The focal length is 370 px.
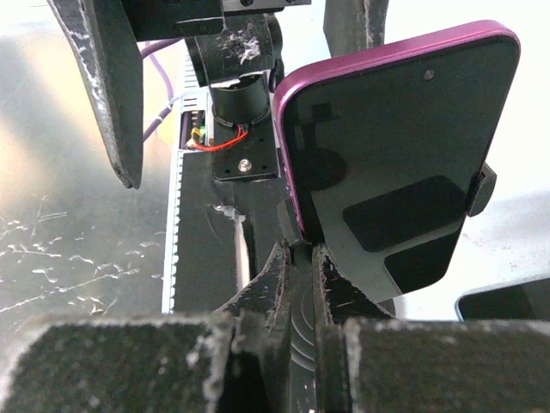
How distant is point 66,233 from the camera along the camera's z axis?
1.281ft

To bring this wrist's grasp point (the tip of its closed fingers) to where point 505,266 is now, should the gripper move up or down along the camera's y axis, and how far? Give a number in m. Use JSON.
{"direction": "down", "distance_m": 0.039}

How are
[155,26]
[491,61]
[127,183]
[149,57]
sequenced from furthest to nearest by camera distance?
[149,57] → [155,26] → [127,183] → [491,61]

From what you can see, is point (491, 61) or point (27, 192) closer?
point (491, 61)

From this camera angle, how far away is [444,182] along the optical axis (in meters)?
0.130

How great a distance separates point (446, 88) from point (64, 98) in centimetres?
52.9

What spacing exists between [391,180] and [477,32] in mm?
50

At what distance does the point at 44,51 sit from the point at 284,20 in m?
0.357

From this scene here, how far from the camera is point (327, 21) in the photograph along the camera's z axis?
158mm

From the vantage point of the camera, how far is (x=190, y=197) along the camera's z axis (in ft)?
1.318

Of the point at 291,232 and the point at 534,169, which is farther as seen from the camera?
the point at 534,169

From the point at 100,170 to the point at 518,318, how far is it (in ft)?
1.478

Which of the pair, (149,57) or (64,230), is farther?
(149,57)

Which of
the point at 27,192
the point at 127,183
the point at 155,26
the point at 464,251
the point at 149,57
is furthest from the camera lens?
the point at 149,57

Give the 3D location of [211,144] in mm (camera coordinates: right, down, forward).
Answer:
(-72, -73, 439)

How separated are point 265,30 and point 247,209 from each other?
6.78 inches

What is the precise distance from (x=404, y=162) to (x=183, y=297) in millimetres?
274

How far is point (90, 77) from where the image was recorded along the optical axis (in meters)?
0.113

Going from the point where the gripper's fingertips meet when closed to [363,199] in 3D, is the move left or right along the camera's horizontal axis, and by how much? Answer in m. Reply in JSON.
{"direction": "right", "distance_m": 0.020}

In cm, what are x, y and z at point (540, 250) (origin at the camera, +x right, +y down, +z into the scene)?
(26.1, 4.4, 34.1)

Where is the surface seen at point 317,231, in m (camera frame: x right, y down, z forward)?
(0.016, 0.009, 0.135)

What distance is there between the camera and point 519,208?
0.367 m

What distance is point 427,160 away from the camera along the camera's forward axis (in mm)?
119

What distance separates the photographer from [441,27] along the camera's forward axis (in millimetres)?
539

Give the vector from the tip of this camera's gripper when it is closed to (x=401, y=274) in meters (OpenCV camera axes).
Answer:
(0.049, 0.014, 0.023)

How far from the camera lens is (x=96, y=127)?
472 millimetres

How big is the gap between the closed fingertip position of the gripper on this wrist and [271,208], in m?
0.240
